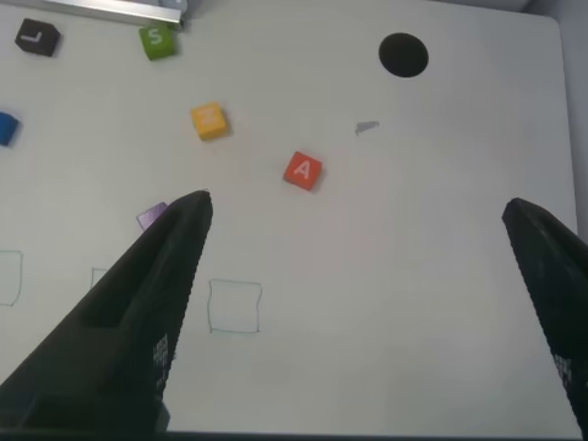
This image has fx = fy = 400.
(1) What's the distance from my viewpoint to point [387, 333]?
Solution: Measured from the camera, point [387, 333] is 38.4 cm away.
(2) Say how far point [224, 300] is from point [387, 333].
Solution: The estimated distance from point [387, 333] to point [224, 300] is 16.2 cm.
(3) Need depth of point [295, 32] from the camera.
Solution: Point [295, 32] has a depth from the camera of 45.8 cm.
